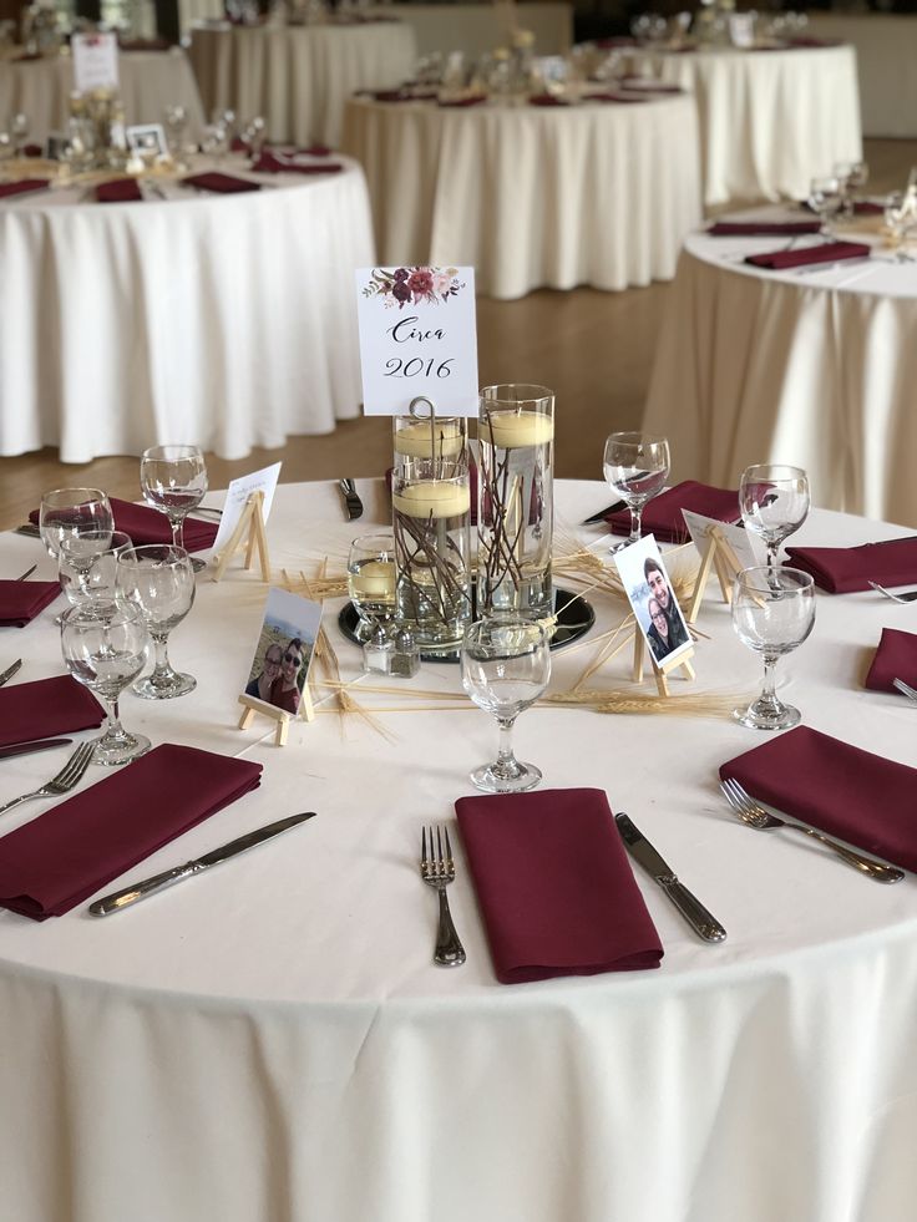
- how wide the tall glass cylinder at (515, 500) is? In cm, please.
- 7.0 cm
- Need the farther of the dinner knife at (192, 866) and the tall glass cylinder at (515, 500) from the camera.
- the tall glass cylinder
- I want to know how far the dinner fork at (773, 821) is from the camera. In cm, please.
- 196.8 cm
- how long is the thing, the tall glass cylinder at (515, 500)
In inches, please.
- 8.8 in
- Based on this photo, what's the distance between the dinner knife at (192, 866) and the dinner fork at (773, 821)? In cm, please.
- 49.4 cm
